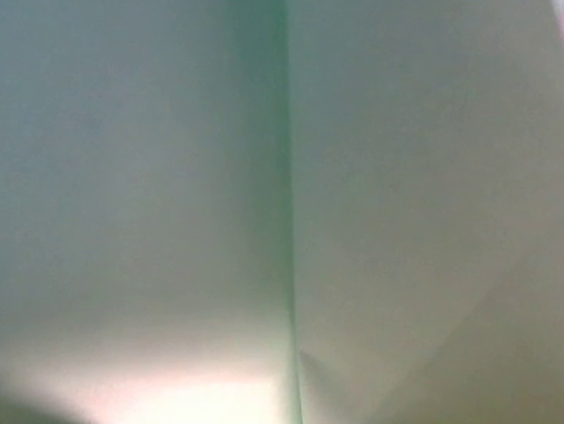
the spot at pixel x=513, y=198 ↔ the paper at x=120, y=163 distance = 6.0 cm
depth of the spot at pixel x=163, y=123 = 7.2 cm
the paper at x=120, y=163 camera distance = 7.0 cm
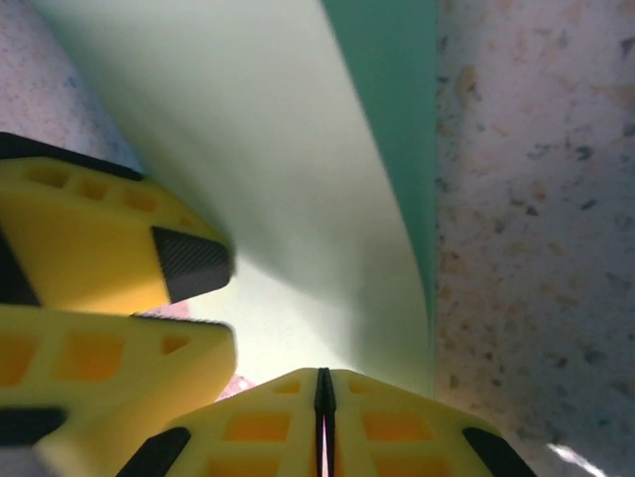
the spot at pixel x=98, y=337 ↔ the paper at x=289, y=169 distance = 5.0 cm
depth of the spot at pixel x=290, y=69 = 7.4 cm
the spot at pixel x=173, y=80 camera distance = 9.8 cm
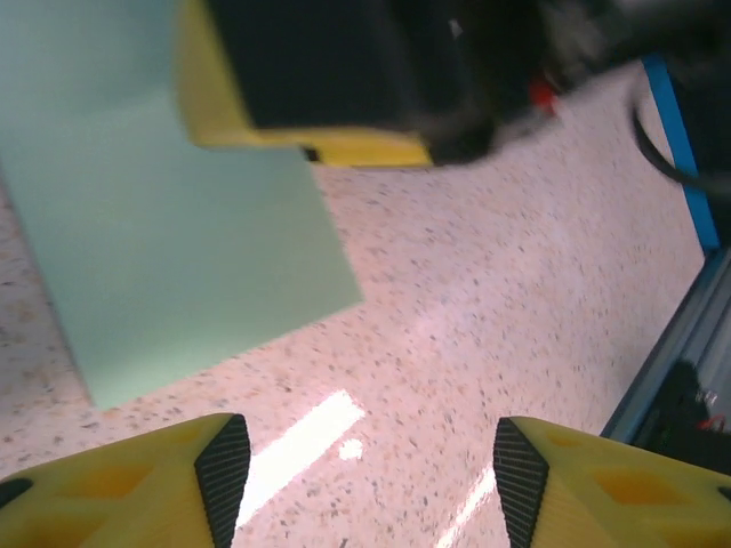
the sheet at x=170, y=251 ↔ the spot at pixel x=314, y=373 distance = 7.7 cm
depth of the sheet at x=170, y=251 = 16.2 cm
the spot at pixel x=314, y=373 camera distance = 19.1 cm
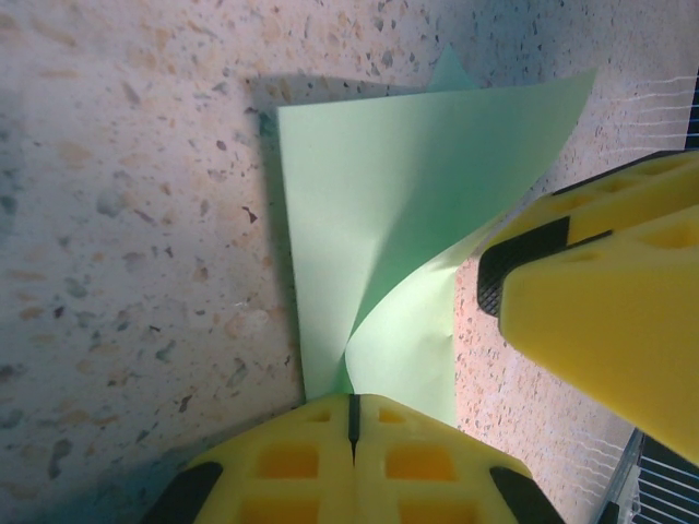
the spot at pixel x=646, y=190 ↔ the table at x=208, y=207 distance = 9.3 cm
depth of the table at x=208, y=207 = 6.6 cm
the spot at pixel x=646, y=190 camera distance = 9.4 cm
